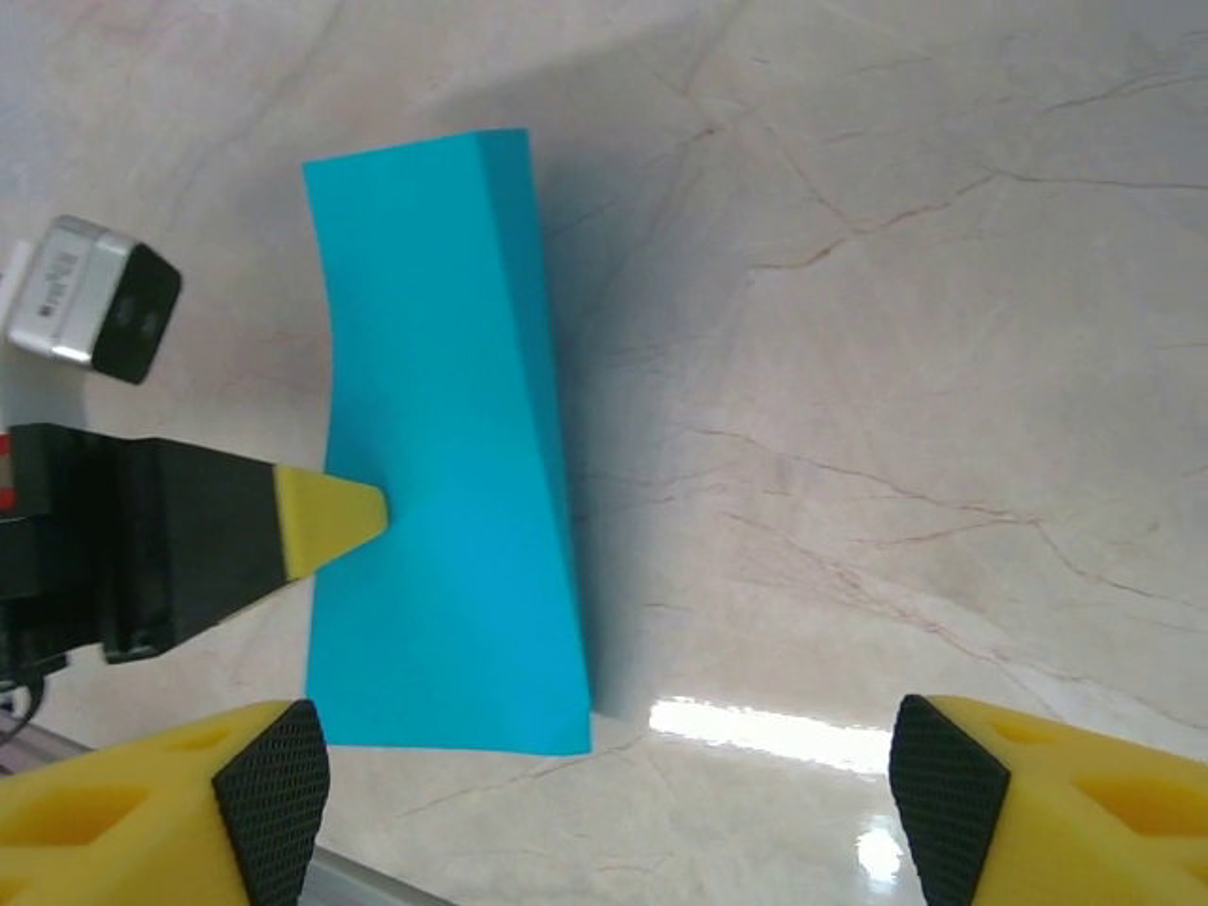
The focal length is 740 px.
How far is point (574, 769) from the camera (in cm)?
26.6
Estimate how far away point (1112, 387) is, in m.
0.17
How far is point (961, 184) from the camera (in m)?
0.19
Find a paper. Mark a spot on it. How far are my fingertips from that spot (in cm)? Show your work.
Where the fingertips would meet: pixel (607, 735), depth: about 9.3 cm
Paper: pixel (446, 637), depth: about 24.8 cm
Forward = object depth - fingertip depth = 24.8 - 9.3 = 15.5 cm
Right of the fingertips: about -5.1 cm
Down from the fingertips: about 2.6 cm
Distance = sqrt(forward^2 + right^2 + down^2) = sqrt(15.5^2 + (-5.1)^2 + 2.6^2) = 16.5 cm
